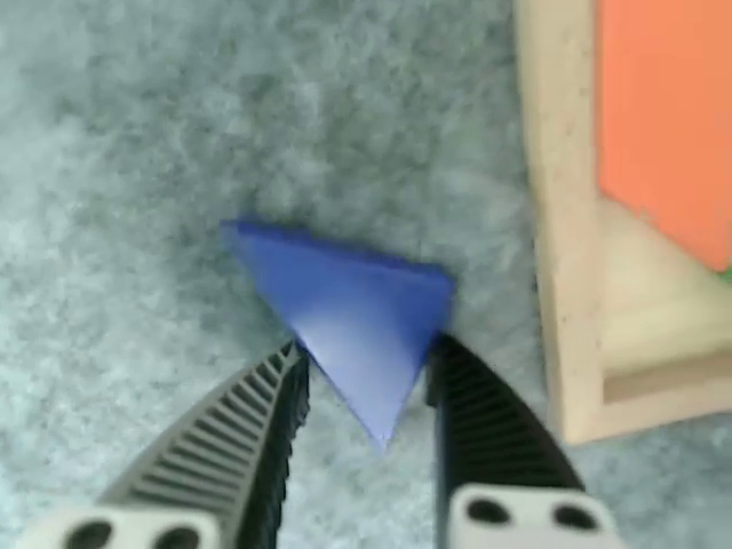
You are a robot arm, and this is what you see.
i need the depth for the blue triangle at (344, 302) 4.0 in.
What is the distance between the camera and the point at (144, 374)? 4.3 in.
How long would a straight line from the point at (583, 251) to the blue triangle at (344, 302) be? 1.8 in.
